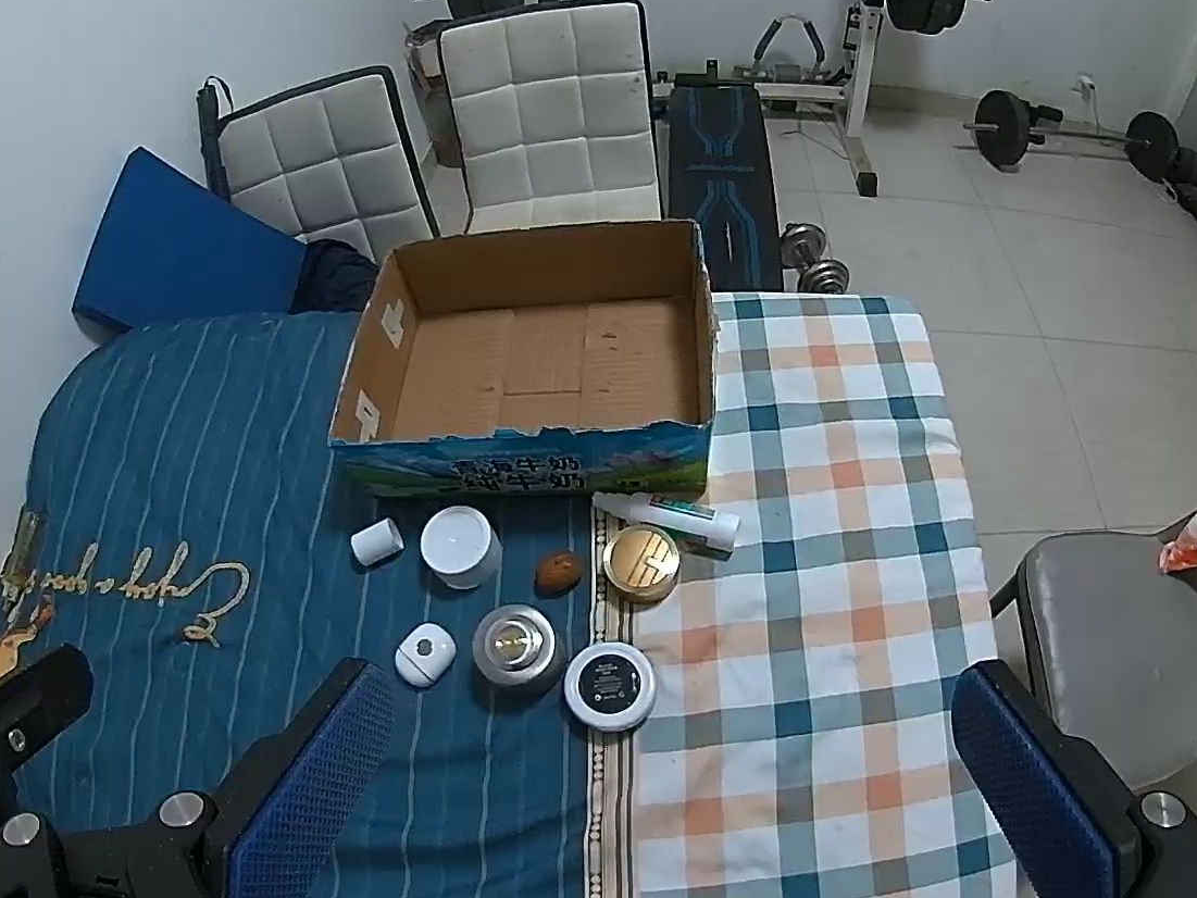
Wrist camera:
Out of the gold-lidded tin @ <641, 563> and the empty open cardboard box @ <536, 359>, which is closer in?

The gold-lidded tin, I think.

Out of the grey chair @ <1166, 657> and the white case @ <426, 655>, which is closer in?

The white case, I think.

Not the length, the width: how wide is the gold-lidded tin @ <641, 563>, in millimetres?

Something like 65 mm.

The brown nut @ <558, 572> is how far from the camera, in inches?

Its depth is about 22.1 in.

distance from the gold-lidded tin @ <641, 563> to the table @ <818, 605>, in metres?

0.155 m

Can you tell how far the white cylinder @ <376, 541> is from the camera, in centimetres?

It's roughly 57.5 cm from the lens.

